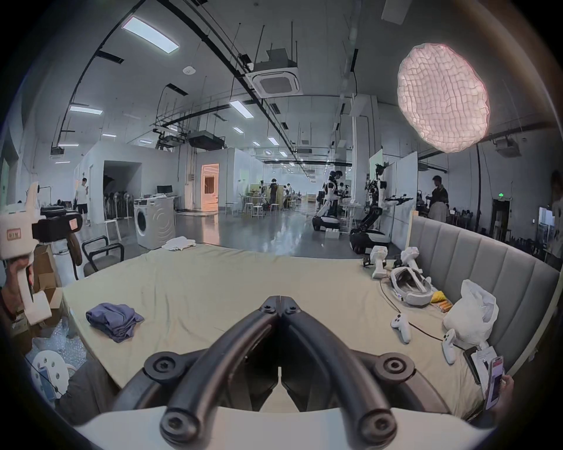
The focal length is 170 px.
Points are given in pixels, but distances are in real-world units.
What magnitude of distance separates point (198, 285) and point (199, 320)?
0.26m

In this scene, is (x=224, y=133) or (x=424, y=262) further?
(x=224, y=133)

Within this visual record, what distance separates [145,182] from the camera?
520.0 cm

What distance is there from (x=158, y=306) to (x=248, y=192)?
7.19 m

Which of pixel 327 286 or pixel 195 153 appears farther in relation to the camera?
pixel 195 153

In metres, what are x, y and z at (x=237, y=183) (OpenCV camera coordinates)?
(-1.913, -1.807, 6.967)

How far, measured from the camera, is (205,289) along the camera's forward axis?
0.68 meters

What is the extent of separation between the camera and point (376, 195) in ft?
7.86

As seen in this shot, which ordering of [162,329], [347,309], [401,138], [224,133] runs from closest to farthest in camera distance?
[162,329] < [347,309] < [401,138] < [224,133]

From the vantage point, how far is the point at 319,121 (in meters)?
6.79

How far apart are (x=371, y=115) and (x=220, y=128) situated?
21.183ft

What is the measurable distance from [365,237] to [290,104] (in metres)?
6.33

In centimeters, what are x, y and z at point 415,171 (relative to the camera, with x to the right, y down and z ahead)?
(212.9, -86.3, 201.3)

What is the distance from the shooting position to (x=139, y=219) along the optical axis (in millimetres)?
2146

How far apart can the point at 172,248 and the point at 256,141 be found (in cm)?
743.3

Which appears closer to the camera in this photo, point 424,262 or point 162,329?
point 162,329

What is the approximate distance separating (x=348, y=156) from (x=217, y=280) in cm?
743.8

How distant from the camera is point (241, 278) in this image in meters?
0.82

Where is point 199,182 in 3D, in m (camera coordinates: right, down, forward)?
(-3.863, -2.000, 7.061)

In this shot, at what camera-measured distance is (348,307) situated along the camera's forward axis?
60.0 cm

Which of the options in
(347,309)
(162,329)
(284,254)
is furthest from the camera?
(284,254)

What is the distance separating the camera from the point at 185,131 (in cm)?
596.4

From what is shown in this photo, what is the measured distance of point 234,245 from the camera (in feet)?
9.96
